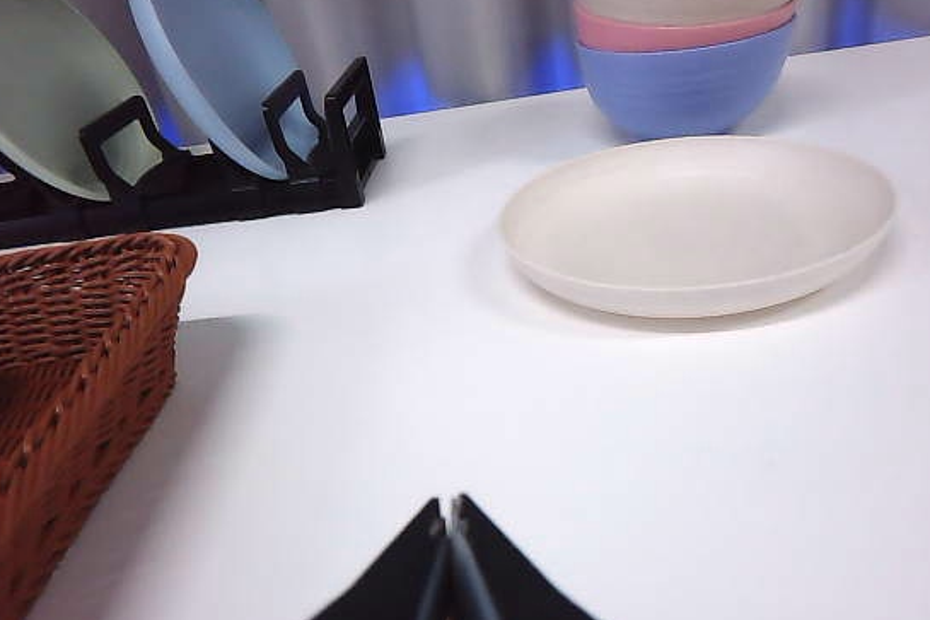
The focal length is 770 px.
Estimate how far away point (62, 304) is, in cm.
39.5
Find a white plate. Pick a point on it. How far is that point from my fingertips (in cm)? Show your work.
Where the fingertips would meet: pixel (449, 517), depth ≈ 13.4 cm
White plate: pixel (693, 226), depth ≈ 44.1 cm
Ahead = object depth − fingertip depth = 44.1 − 13.4 = 30.7 cm
Right of the fingertips ≈ 13.9 cm
Down from the fingertips ≈ -10.7 cm
Straight-line distance = √(ahead² + right² + down²) = √(30.7² + 13.9² + (-10.7)²) = 35.4 cm
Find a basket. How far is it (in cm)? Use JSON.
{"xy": [74, 323], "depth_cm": 39.7}
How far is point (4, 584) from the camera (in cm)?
25.5
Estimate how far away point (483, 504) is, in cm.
28.8
